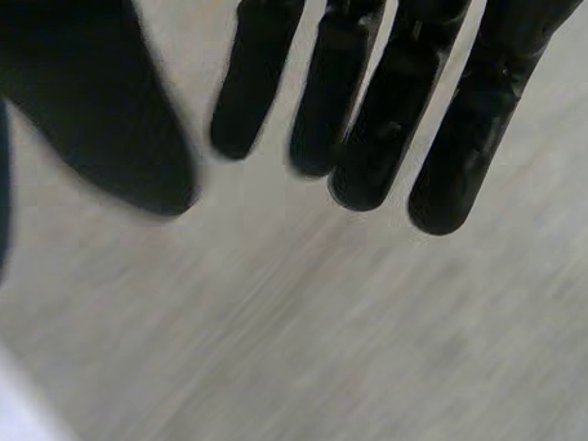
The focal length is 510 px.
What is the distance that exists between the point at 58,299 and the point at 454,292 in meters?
0.51

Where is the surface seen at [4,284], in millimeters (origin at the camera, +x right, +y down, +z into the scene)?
(-409, 90, 702)

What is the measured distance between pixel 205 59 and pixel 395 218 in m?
0.35

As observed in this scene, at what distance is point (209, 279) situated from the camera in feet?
2.09

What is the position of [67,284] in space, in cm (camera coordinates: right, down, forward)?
(-30.7, 8.7, 67.9)

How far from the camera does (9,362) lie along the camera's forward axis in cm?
66.7

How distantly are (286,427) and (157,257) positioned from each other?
267 millimetres

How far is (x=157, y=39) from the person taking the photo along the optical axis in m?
0.75

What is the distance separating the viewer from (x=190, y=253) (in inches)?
25.66

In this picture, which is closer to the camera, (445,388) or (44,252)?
(445,388)

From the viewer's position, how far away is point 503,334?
55.0 cm

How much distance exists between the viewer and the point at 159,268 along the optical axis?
656mm

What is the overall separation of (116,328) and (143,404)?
0.10 m

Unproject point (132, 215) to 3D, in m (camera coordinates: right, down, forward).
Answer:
(-0.219, -0.006, 0.683)

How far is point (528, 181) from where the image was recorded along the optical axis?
1.916 feet

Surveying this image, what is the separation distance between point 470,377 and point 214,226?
349mm

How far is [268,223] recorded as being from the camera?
0.64 m

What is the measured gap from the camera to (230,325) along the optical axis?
2.024ft

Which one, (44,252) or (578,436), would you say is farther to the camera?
(44,252)

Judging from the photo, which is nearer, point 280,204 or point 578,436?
point 578,436

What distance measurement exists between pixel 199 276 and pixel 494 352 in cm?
35.5
